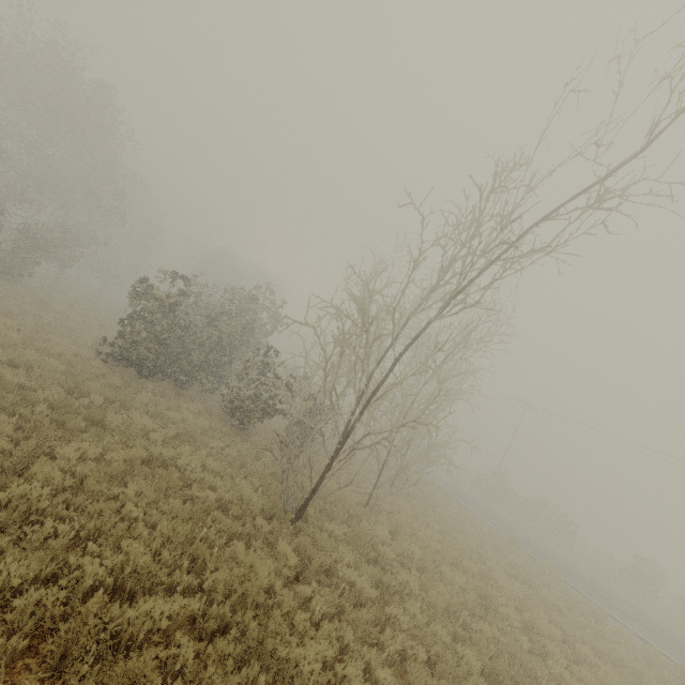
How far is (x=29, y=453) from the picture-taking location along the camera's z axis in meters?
6.18

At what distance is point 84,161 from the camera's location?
28.2 m

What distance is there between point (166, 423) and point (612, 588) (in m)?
29.6

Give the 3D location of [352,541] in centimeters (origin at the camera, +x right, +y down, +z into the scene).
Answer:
(29, 576, 993)

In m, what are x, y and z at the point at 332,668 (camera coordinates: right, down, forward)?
(-0.16, 5.22, 5.49)

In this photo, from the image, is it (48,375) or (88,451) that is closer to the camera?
(88,451)

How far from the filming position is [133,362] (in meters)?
14.1

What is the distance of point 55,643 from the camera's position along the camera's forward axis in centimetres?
363

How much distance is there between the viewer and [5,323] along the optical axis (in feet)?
43.0

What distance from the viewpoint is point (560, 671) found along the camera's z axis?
7789mm

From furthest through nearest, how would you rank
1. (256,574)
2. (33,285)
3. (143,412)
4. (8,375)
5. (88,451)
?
(33,285) > (143,412) > (8,375) > (88,451) > (256,574)

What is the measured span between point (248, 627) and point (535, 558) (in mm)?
20977

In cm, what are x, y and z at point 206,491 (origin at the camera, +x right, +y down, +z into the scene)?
(-314, 344, 788)

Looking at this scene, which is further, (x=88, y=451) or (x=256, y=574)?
(x=88, y=451)

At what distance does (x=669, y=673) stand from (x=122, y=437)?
63.0ft

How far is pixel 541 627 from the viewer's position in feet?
32.0

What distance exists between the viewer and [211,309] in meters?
20.0

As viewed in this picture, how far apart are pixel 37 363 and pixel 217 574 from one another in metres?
9.00

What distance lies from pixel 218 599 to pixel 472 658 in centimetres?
525

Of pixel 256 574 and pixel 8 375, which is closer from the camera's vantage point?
pixel 256 574

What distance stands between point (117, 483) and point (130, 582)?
238cm

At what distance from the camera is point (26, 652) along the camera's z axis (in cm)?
368

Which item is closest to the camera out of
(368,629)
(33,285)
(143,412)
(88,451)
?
(368,629)
